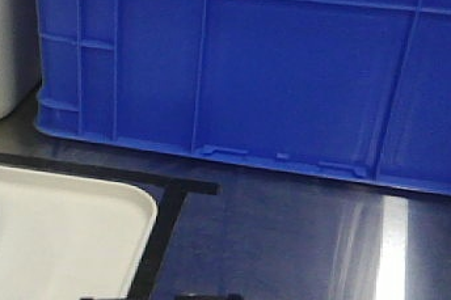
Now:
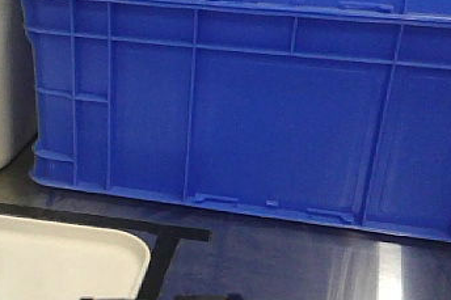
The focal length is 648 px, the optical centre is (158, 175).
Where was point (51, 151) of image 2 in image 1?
[56, 99]
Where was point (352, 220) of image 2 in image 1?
[364, 174]
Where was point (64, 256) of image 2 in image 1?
[70, 208]
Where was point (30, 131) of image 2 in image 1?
[34, 78]
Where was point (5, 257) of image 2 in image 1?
[9, 209]
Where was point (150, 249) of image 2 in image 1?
[156, 203]
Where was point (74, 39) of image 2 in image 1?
out of view
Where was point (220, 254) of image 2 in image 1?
[229, 208]
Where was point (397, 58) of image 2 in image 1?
[421, 4]
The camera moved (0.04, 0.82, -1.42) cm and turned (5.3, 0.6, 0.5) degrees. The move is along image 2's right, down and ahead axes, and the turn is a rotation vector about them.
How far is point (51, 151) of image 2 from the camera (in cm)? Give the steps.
Same point in image 1: (56, 99)
Lens distortion: small
With the camera's turn undone = (56, 99) rotated by (-5.3, -0.6, -0.5) degrees = (49, 160)
Disparity in y = 160 - 151 = 9 px, too small to triangulate
Depth by eye ≈ 53.5 cm
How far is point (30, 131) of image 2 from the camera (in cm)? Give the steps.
Same point in image 1: (34, 78)
Lens distortion: small
With the camera's turn undone = (34, 78) rotated by (-5.3, -0.6, -0.5) degrees = (28, 140)
Disparity in y = 140 - 131 = 9 px, too small to triangulate
Depth by eye ≈ 60.6 cm
